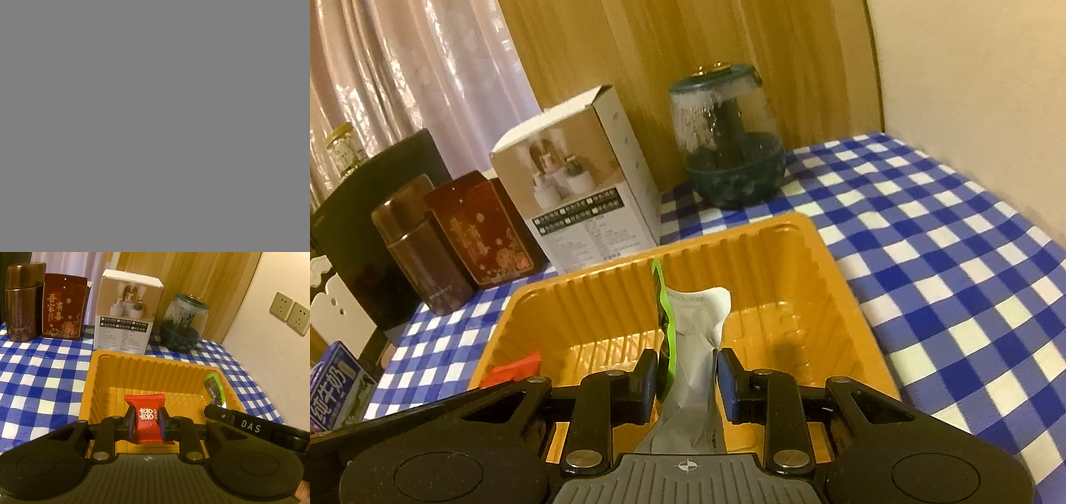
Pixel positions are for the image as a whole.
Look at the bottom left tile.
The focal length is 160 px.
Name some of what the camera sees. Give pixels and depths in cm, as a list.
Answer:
- red candy (147, 418): 14.4 cm
- orange tray (152, 366): 29.9 cm

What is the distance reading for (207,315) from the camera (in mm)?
417

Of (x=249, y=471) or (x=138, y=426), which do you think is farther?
(x=138, y=426)

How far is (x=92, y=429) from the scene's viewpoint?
0.09 m

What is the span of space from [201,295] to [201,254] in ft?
0.50

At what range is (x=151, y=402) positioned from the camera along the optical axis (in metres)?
0.16

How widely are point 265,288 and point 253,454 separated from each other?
658 mm

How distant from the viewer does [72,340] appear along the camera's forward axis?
36.6 cm

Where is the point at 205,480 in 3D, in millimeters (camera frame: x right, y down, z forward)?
(19, 37, 47)

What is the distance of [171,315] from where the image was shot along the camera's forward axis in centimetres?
41.8

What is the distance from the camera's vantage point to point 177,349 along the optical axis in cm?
46.8

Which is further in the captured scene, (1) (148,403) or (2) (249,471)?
(1) (148,403)

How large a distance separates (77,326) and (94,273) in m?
0.96

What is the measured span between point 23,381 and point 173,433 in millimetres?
288

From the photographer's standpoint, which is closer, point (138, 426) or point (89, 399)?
point (138, 426)

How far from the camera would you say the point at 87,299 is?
319 millimetres

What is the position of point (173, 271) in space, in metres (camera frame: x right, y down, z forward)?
(0.060, -0.322, 0.406)

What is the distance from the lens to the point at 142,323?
1.148 ft
